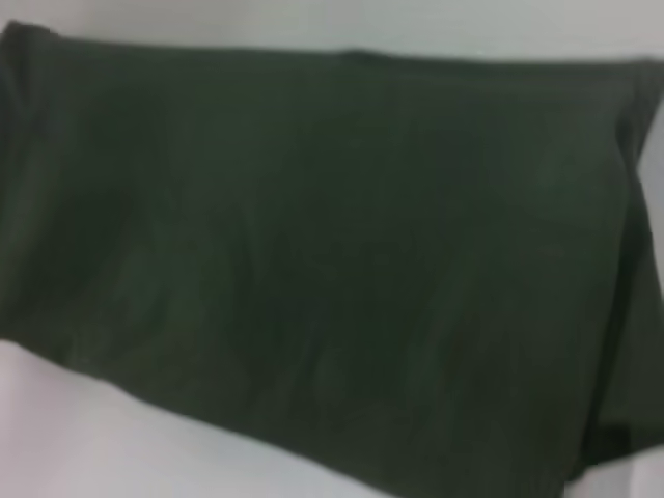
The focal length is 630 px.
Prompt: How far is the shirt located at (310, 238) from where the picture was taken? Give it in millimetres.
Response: 340 millimetres

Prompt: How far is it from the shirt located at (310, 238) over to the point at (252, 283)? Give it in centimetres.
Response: 4.1 centimetres

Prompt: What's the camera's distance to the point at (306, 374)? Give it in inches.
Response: 12.2 inches

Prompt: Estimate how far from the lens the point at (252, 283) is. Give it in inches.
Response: 13.5 inches

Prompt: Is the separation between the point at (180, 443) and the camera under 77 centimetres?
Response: Yes

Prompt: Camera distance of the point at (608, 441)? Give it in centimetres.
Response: 24.6 centimetres

